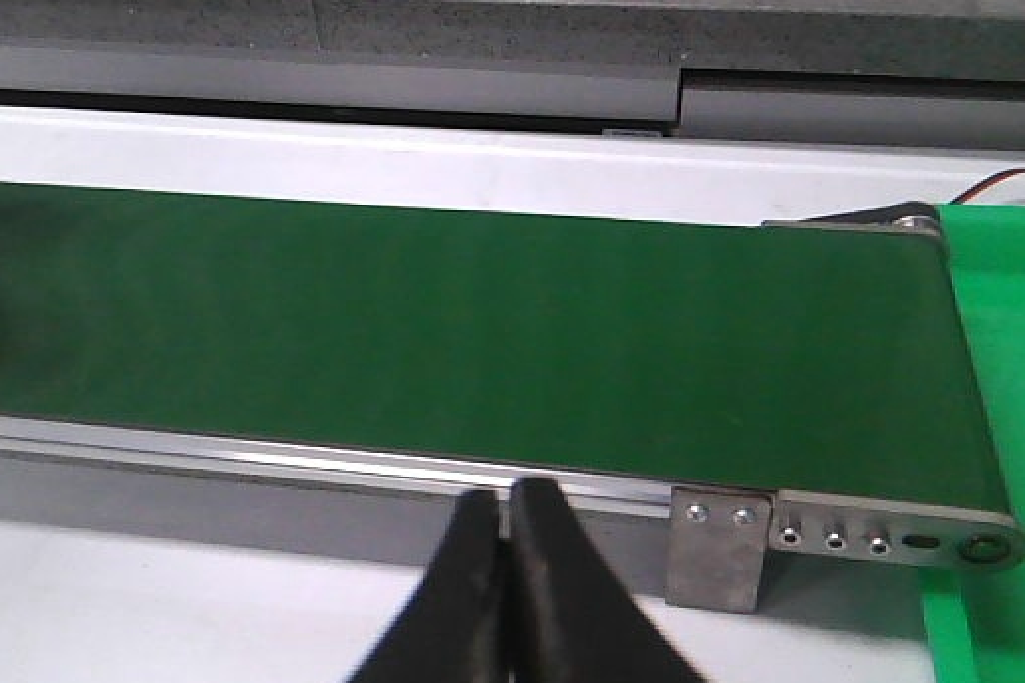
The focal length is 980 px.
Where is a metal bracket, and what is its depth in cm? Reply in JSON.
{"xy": [718, 535], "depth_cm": 35.0}
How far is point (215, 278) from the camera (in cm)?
43.6
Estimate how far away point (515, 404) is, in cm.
37.2
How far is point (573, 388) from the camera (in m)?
0.377
